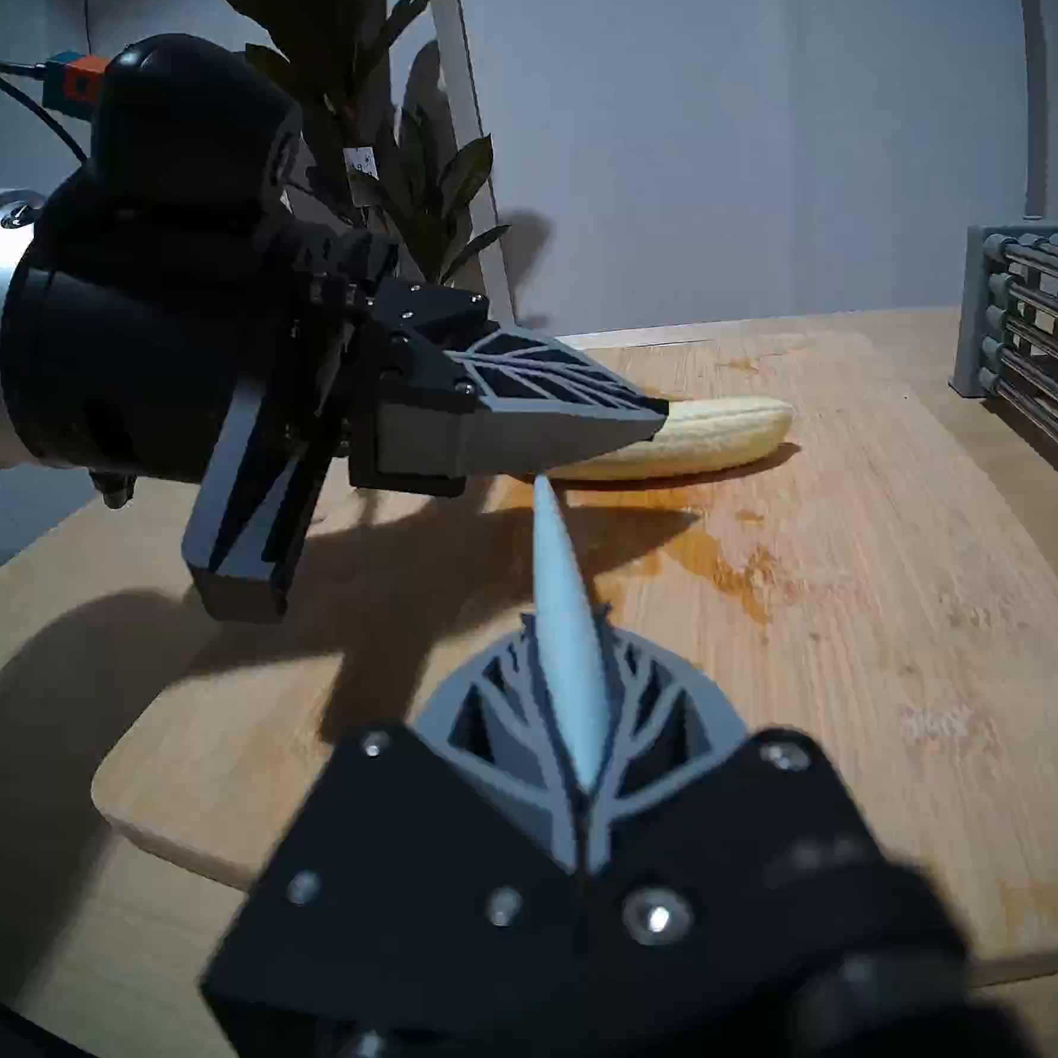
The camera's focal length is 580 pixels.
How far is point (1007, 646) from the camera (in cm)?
12.9
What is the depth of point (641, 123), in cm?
138.9
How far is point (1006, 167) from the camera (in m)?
1.122
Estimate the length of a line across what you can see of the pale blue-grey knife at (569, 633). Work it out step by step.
Real size ≈ 1.1 cm
Opposite edges: (537, 639), (597, 628)
Size in the image = √((597 − 537)² + (639 − 628)²) = 61 px
